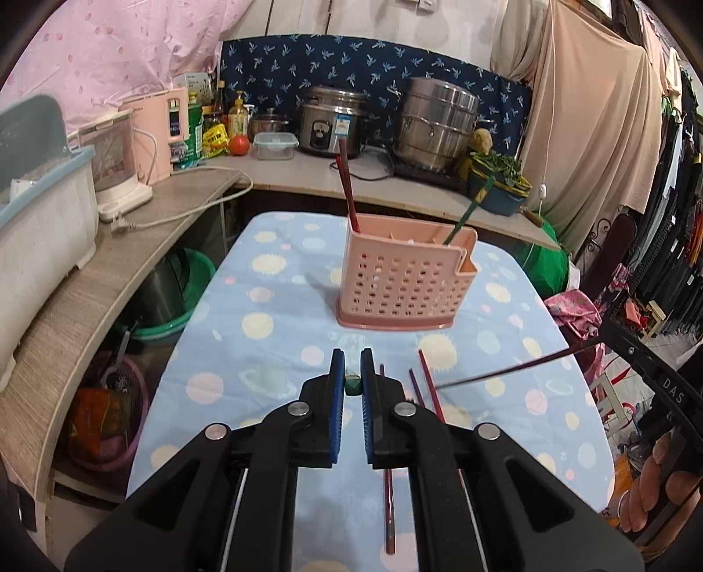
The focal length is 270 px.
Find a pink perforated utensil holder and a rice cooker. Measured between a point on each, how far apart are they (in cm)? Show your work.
Pink perforated utensil holder: at (402, 281), depth ≈ 33.8 cm
Rice cooker: at (332, 120), depth ≈ 79.4 cm
Gap in the image plane ≈ 56.8 cm
Depth gap = 79.4 − 33.8 = 45.6 cm
Total distance = √(gap in the image plane² + depth gap²) = √(56.8² + 45.6²) = 72.8 cm
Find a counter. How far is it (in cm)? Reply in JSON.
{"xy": [131, 246], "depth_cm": 33.6}
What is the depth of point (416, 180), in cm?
86.3
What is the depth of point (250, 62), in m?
0.836
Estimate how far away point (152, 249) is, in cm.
34.1
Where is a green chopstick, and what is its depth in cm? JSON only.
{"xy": [469, 210], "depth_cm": 30.9}
